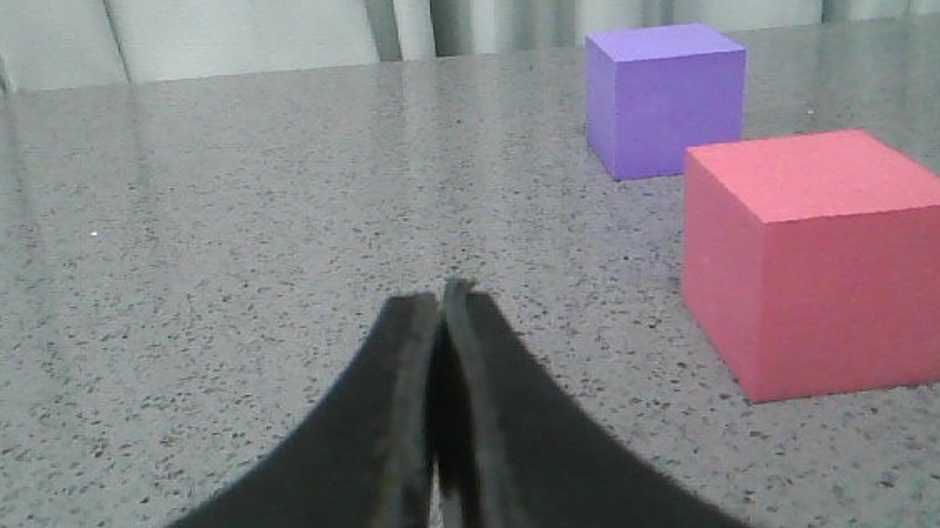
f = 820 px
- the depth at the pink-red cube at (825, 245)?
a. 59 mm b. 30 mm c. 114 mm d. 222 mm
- d
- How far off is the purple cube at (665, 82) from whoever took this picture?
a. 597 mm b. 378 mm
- b
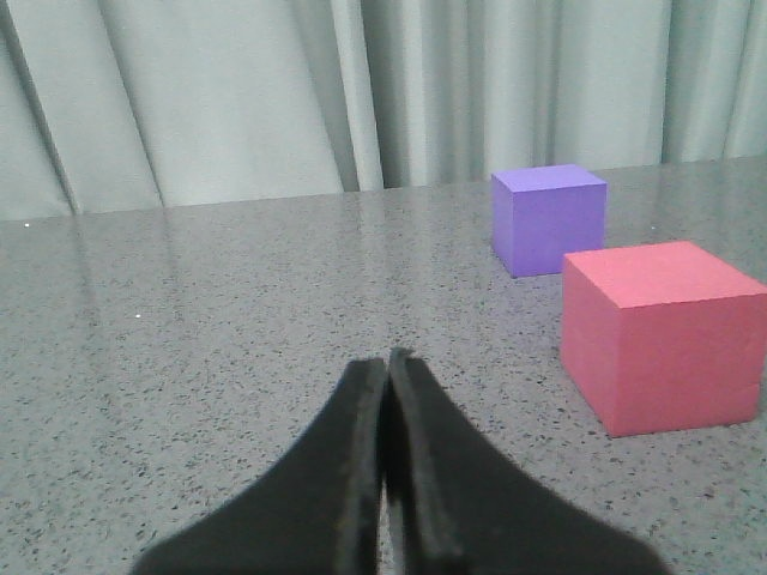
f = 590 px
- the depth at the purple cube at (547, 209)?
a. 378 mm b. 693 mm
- a
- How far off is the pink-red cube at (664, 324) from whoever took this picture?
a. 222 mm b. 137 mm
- a
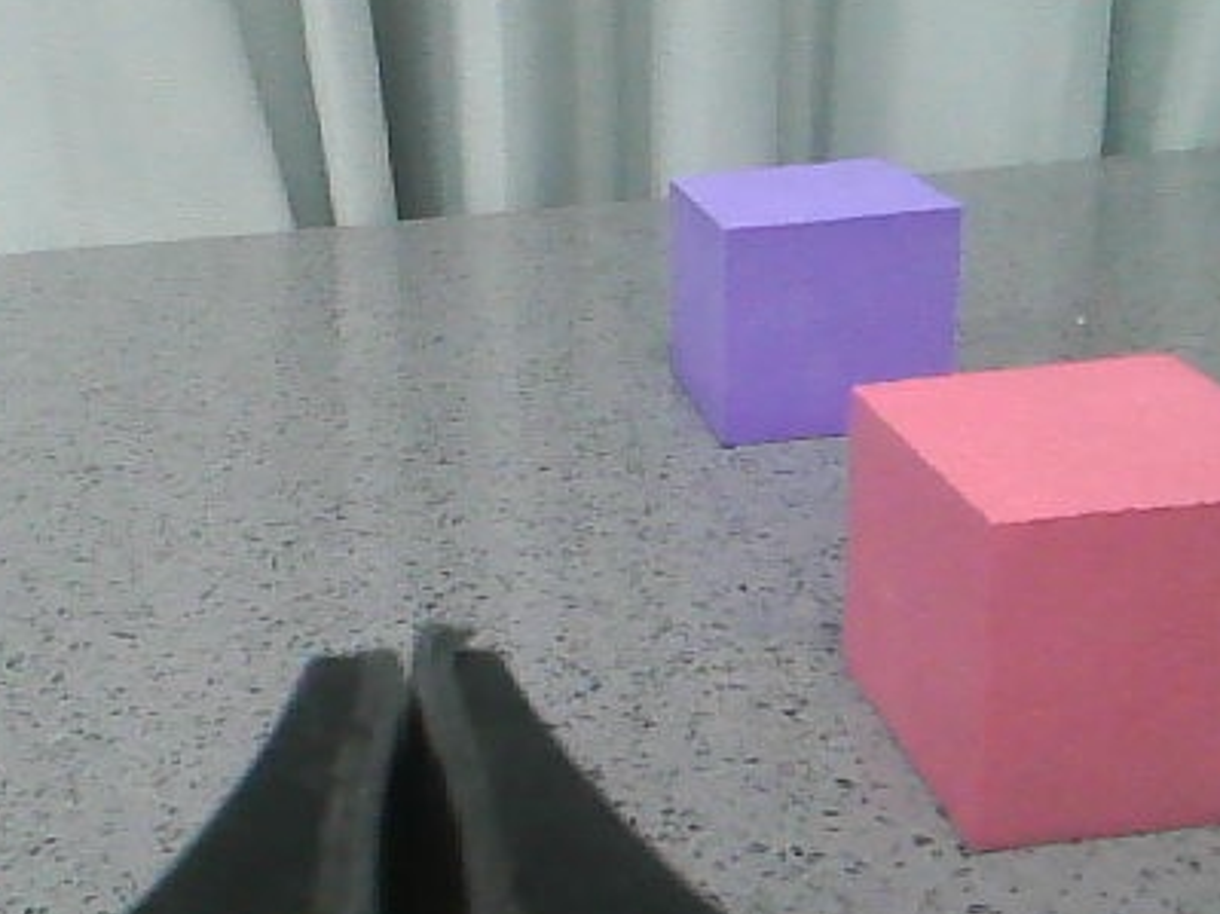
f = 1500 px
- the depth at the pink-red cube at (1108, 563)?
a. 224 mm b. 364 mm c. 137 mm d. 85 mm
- a
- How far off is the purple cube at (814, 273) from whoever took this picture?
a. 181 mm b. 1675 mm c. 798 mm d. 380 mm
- d
